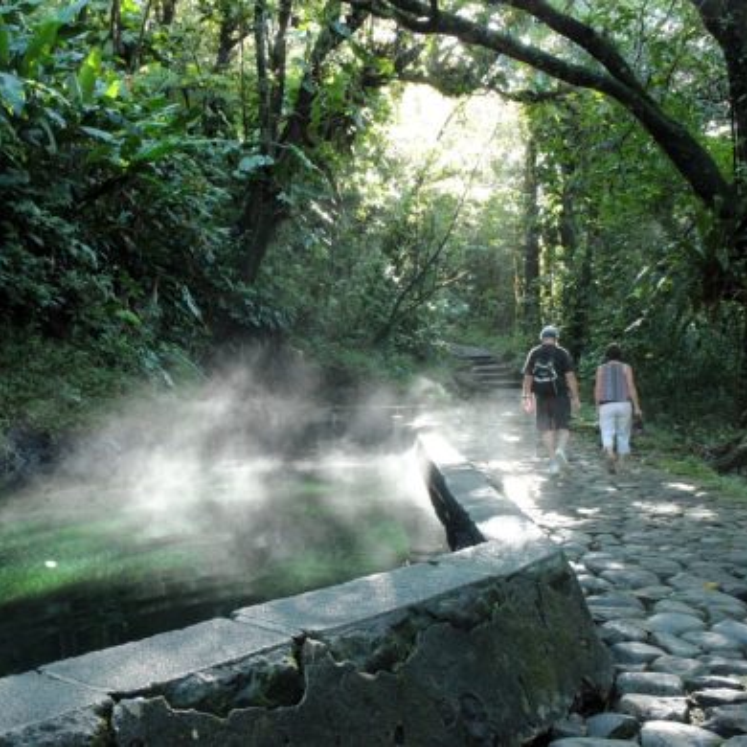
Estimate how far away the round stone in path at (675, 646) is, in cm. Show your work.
Edges: (650, 633), (699, 655)
Actual size: about 24.2 cm
Apparent size = sqrt((699 - 650)^2 + (655 - 633)^2) = 54 px
Focal length: about 900 px
Depth = focal length * actual size / apparent size = 900 * 24.2 / 54 = 403.3 cm
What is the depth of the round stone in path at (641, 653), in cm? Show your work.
Edges: (613, 654), (665, 652)
Actual size: about 22.9 cm
Apparent size = sqrt((665 - 613)^2 + (654 - 652)^2) = 52 px
Depth = focal length * actual size / apparent size = 900 * 22.9 / 52 = 396.3 cm
